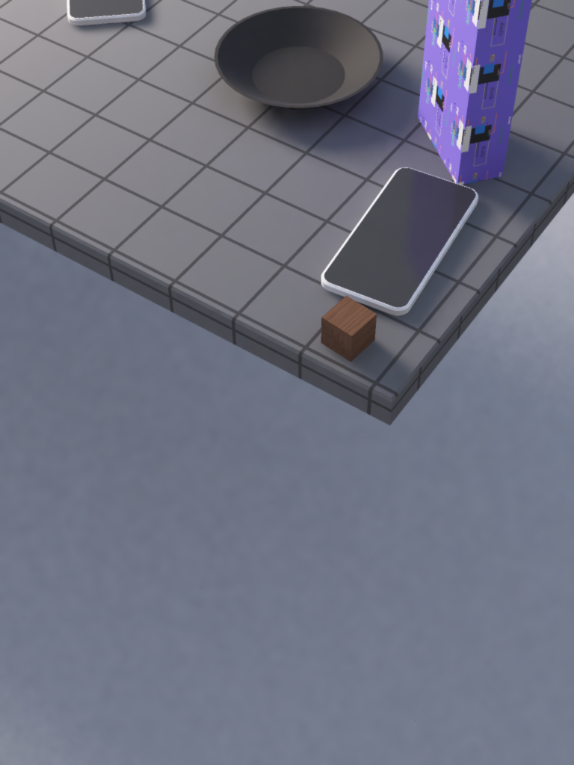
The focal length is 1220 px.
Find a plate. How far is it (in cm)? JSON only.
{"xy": [298, 57], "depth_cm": 108.6}
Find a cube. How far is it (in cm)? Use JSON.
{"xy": [348, 328], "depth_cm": 85.0}
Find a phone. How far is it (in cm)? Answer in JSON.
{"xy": [400, 240], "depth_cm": 93.2}
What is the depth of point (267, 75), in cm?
107.0
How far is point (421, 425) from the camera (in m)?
1.663
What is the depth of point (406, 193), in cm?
96.6
